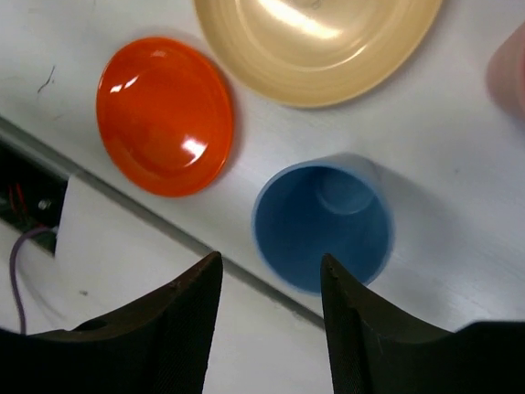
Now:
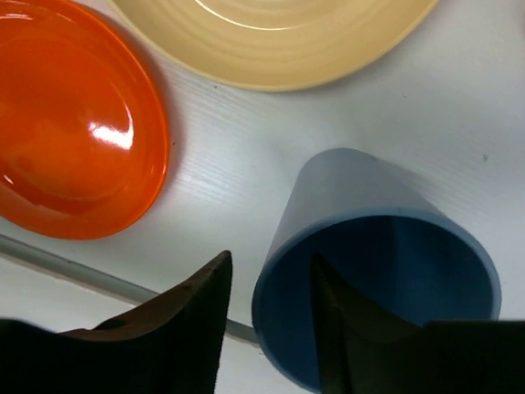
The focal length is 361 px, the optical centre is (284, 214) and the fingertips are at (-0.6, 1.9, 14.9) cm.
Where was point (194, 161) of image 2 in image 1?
[247, 153]
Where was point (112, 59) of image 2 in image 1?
[206, 81]
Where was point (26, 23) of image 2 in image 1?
[161, 59]
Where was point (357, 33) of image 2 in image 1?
[359, 74]
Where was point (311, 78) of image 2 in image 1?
[325, 100]
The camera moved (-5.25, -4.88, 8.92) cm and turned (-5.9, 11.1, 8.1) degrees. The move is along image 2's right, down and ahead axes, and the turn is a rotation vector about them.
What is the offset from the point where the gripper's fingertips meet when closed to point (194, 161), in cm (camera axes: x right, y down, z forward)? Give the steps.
In image 1: (247, 153)
Lens distortion: small
Corrected for the turn = (247, 153) rotated by (5.9, -11.1, -8.1) degrees = (161, 122)
Disparity in y = 122 − 161 = -39 px
Pixels from centre = 122 − 214 = -92 px
Depth = (focal length × move down − pixels from centre × move ahead) / disparity = (361 × (-4.88) − (-92) × 8.92) / (-39) = (-1761.68 − (-820.64)) / (-39) = -941.04 / (-39) = 24.1 cm
Right of the camera = (x − centre x) × depth / focal length = (194 − 284) × 24.1 / 361 = -6.0 cm
Down from the camera = (y − centre y) × depth / focal length = (161 − 214) × 24.1 / 361 = -3.5 cm
Offset = (right, down, depth) − fingertips = (-6.0, -3.5, 24.1) − (-0.6, 1.9, 14.9) = (-5.4, -5.4, 9.2) cm
Is that point where the fingertips would close? no
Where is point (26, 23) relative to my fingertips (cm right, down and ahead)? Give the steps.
In image 1: (161, 59)
Lens distortion: small, but the point shifts too little to triangulate reliably
Depth ≈ 19.7 cm
Right of the camera ≈ -14.3 cm
Down from the camera ≈ -10.6 cm
Offset = (right, down, depth) − fingertips = (-14.3, -10.6, 19.7) − (-0.6, 1.9, 14.9) = (-13.7, -12.5, 4.8) cm
Is that point where the fingertips would close? no
